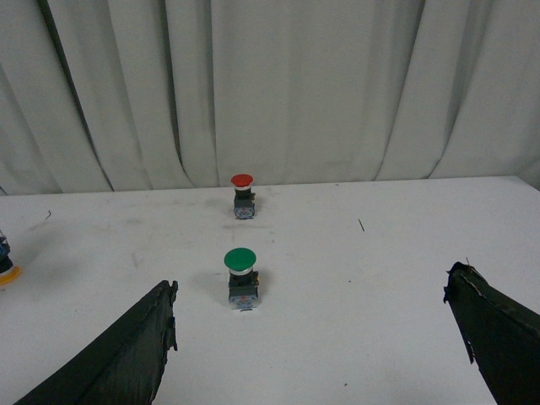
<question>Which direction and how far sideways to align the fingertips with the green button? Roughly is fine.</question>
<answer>left 5 centimeters</answer>
